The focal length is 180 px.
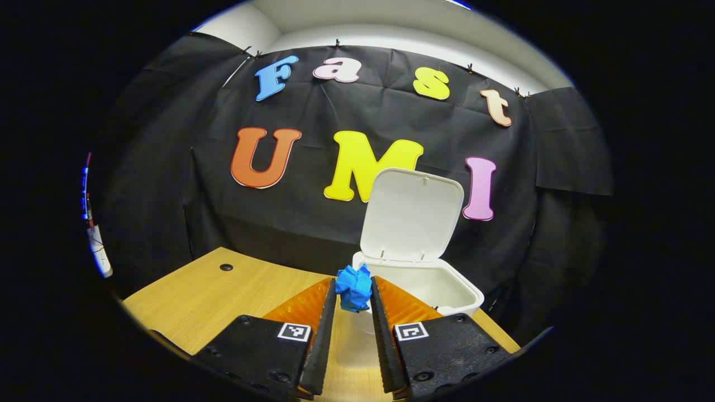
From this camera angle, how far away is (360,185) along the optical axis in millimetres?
644

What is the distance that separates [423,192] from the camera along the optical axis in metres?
0.297

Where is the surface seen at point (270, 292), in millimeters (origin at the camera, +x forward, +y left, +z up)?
(444, 261, -308)

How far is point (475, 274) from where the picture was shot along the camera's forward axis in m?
0.603

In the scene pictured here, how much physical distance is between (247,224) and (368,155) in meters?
0.557

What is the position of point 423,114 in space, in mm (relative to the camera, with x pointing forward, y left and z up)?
(646, -296, 448)

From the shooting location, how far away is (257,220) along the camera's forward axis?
1.990ft

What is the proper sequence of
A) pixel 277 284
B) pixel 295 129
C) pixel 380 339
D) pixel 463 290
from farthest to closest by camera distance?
pixel 295 129
pixel 277 284
pixel 463 290
pixel 380 339

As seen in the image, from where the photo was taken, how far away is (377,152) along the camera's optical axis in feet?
2.112

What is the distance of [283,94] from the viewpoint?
605 millimetres

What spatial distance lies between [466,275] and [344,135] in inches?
33.08

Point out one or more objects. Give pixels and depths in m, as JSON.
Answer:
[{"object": "table", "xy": [223, 296], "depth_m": 0.344}, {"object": "crumpled blue paper ball", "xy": [353, 287], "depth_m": 0.127}, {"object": "white bin", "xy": [446, 290], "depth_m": 0.264}]

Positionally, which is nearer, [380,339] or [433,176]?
[380,339]

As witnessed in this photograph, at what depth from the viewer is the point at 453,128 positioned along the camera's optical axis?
25.51 inches

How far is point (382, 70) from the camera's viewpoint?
0.629 m

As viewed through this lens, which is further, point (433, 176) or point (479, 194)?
point (479, 194)

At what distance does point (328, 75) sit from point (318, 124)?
0.323 meters

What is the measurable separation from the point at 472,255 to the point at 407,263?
1.719ft
